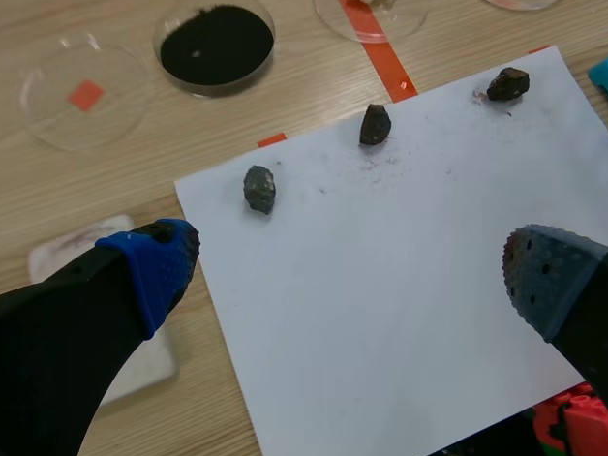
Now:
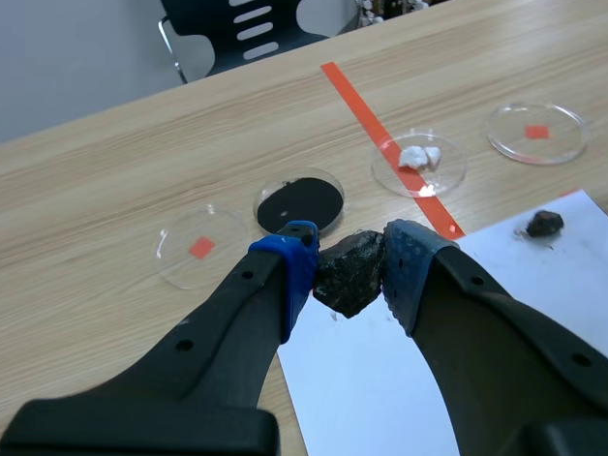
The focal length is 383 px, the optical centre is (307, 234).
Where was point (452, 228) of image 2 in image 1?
[403, 84]
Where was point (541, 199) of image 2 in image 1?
[508, 55]
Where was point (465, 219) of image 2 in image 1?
[419, 74]
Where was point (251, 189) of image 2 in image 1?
[151, 16]
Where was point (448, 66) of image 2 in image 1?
out of view
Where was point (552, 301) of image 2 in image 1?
[501, 175]
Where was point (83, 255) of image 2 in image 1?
out of view
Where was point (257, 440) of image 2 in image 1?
on the gripper
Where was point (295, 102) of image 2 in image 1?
out of view
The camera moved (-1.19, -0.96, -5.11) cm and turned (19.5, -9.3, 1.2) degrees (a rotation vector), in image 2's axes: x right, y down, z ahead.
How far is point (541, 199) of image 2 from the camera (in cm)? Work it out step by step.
In image 1: (508, 55)
Lens distortion: small
Corrected for the turn = (508, 55) rotated by (-19.5, 9.3, -1.2) degrees = (567, 183)
Disparity in x = 567 − 541 = 26 px
Pixels from centre = 567 − 307 = 260 px
Depth = (focal length × move right − pixels from centre × move ahead) / disparity = (383 × (-1.19) − 260 × (-5.11)) / 26 = (-455.77 − (-1328.6)) / 26 = 872.83 / 26 = 33.6 cm
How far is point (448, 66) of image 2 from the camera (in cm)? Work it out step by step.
In image 1: out of view, so can't triangulate
Estimated depth ≈ 47.4 cm
